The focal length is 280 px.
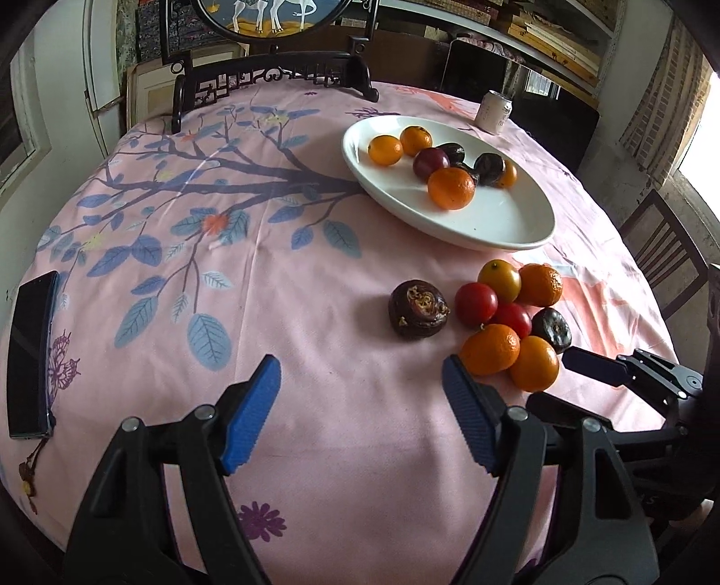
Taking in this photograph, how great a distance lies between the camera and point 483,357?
150 millimetres

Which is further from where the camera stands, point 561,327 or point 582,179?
point 582,179

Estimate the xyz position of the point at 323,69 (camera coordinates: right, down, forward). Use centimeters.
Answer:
(-7.3, -44.3, 41.8)

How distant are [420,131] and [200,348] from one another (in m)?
0.312

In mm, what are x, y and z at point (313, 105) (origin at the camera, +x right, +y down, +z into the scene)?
(-80, -318, 390)

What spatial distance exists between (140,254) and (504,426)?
267 millimetres

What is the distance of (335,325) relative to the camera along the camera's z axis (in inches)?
6.97

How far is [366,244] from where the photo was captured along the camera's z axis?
0.221 meters

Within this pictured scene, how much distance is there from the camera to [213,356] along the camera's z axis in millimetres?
149

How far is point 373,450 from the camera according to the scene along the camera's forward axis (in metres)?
0.135

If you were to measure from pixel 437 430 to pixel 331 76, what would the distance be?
0.604 meters

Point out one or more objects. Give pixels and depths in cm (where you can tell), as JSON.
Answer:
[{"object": "drink can", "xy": [494, 112], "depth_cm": 42.4}, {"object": "carved screen stand", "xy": [274, 76], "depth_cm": 38.6}, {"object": "phone", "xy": [31, 356]}, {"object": "white plate", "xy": [496, 220], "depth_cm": 26.4}]

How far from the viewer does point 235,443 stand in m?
0.068

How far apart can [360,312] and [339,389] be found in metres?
0.054

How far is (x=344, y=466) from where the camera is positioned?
12.8cm

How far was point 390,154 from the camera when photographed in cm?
26.5

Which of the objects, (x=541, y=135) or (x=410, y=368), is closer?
(x=410, y=368)

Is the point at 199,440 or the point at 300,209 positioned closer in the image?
the point at 199,440
